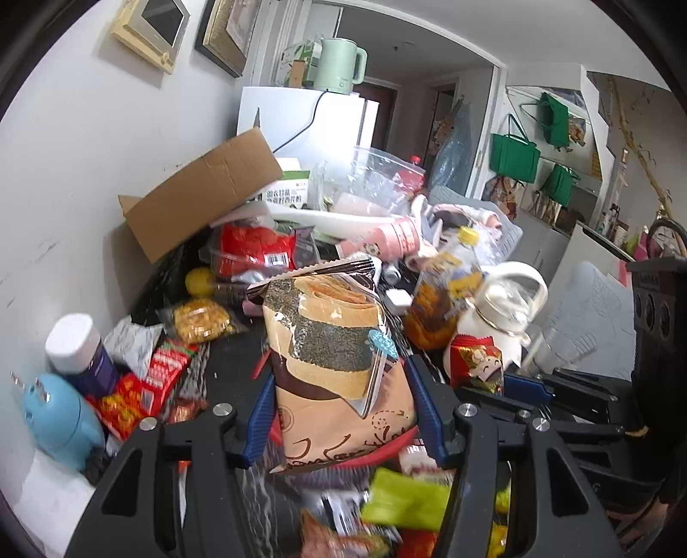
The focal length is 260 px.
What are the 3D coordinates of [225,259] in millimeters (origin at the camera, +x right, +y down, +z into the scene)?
(-186, -49, 391)

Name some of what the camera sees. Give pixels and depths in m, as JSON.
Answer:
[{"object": "tan snack bag", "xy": [334, 369], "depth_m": 0.103}]

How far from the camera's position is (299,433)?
0.087 m

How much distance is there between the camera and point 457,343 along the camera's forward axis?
13.4 cm

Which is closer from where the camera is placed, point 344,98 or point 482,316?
point 482,316

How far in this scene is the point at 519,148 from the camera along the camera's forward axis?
140.5 cm

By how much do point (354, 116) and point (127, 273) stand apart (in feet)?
2.900

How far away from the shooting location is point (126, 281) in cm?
35.4

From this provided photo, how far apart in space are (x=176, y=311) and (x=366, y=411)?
36.6cm

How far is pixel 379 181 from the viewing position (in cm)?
58.7

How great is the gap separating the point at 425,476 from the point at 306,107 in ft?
3.341

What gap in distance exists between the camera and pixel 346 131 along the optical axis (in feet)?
2.795

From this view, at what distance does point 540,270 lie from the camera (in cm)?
165.1

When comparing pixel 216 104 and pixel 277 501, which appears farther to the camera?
pixel 216 104

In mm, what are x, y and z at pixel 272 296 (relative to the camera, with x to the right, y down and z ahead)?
(-32, 3, 119)

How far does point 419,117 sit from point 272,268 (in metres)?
3.259

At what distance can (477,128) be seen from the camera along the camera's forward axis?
5.148 ft

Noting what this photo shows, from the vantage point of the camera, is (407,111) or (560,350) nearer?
(560,350)
